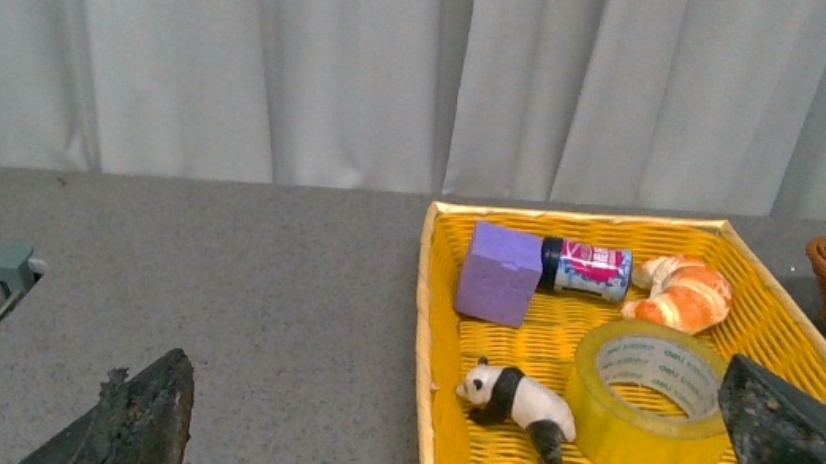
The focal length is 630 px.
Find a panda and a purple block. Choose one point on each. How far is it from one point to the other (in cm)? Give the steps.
Panda: pixel (500, 391), depth ≈ 42.5 cm
Purple block: pixel (500, 271), depth ≈ 50.9 cm
Offset across the image ≈ 8.0 cm
Depth offset = 50.9 − 42.5 = 8.4 cm
Straight-line distance = √(offset across the image² + depth offset²) = √(8.0² + 8.4²) = 11.6 cm
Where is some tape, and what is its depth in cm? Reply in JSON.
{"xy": [655, 450], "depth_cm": 39.4}
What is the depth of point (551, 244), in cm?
57.2
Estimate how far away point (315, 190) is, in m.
0.74
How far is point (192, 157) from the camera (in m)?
0.73
